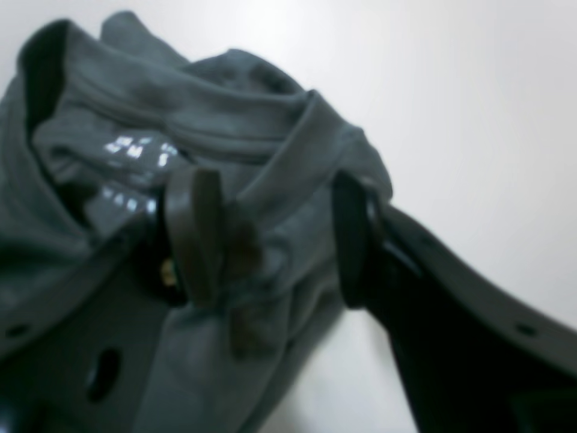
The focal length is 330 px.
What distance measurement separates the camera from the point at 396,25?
166 mm

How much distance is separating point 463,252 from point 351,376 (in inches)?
3.51

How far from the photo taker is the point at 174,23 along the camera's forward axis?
178 mm

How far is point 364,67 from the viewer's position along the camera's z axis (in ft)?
0.558

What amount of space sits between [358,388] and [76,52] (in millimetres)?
225

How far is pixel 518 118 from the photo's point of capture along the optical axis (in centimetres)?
16.5

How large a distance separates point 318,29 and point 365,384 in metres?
0.191

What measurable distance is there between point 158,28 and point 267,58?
0.064m

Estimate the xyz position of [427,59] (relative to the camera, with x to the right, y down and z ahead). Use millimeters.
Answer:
(69, -78, 166)

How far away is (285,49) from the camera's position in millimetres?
175

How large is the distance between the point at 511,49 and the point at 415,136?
5.9 centimetres

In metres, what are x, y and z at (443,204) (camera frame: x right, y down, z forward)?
(0.080, -0.006, 0.172)

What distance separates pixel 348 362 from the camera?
0.596 ft

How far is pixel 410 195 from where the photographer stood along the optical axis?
0.173m

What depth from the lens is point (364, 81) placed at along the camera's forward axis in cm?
17.1

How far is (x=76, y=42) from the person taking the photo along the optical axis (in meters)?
0.154

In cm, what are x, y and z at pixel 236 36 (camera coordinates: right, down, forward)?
(-2.8, -9.7, 17.6)

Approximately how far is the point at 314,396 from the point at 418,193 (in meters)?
0.124
